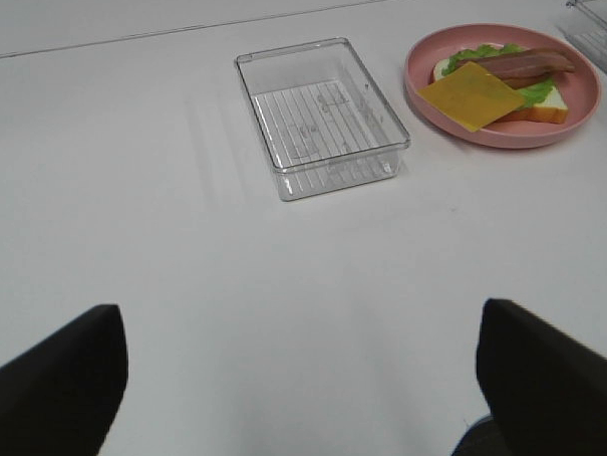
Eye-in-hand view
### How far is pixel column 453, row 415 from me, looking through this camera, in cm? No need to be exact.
35

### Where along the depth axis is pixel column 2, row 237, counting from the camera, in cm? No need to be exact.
45

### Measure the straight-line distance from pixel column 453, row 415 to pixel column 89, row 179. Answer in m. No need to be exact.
0.39

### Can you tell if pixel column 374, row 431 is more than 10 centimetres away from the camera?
Yep

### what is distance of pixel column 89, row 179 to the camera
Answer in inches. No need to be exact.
19

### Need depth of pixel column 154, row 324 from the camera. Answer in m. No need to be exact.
0.40

